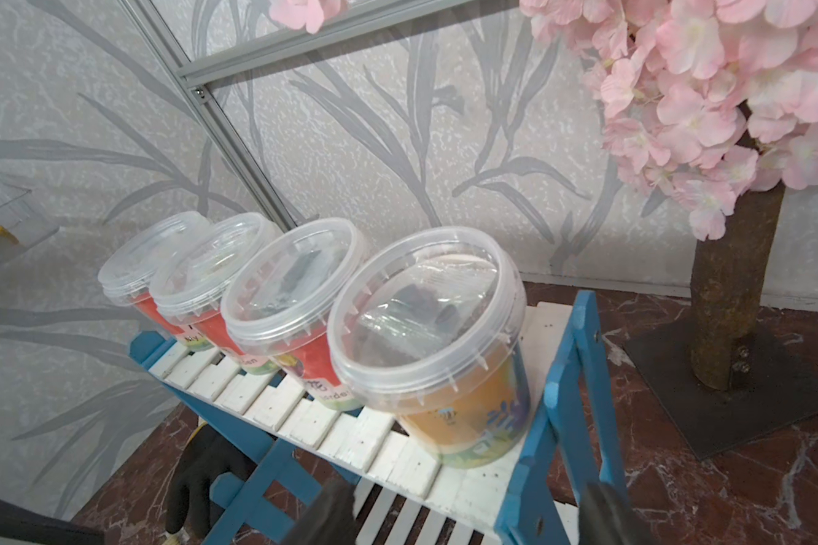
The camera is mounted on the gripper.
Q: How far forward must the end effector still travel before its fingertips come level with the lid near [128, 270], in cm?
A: 15.8 cm.
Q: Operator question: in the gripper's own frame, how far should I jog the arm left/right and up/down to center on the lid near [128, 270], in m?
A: It's 0.206 m left and 0.028 m down in the gripper's frame.
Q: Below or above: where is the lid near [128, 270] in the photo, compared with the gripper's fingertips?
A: In the photo, the lid near [128, 270] is above the gripper's fingertips.
